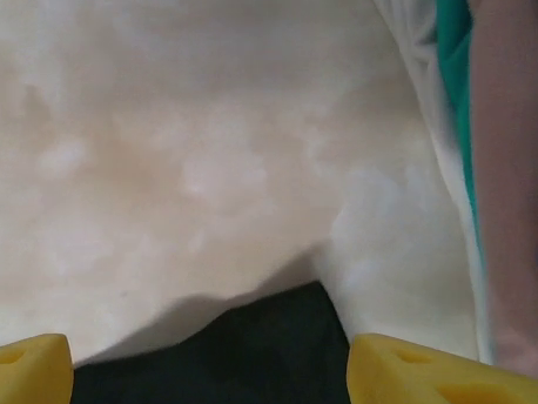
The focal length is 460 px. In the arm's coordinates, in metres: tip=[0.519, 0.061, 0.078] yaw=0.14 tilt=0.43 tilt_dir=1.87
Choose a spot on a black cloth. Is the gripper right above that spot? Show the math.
Black cloth: at (251, 388)
Spot straight below the gripper: (221, 280)
Offset right in the picture ≈ 0.010 m
Offset up in the picture ≈ -0.038 m
Picture right, in the arm's axes = (cos(yaw), sin(yaw)) = (cos(0.14), sin(0.14)) = (0.990, 0.140)
Picture up, in the arm's axes = (-sin(yaw), cos(yaw)) = (-0.140, 0.990)
Move = offset right × picture right + offset up × picture up = 0.010 × (0.990, 0.140) + (-0.038) × (-0.140, 0.990) = (0.015, -0.036) m
New position = tip + move = (0.519, 0.061) + (0.015, -0.036) = (0.534, 0.025) m
Distance to move = √(0.015² + (-0.036)²) = 0.039 m
Lined up (within 0.02 m)? 0.039 ≥ 0.02, so no
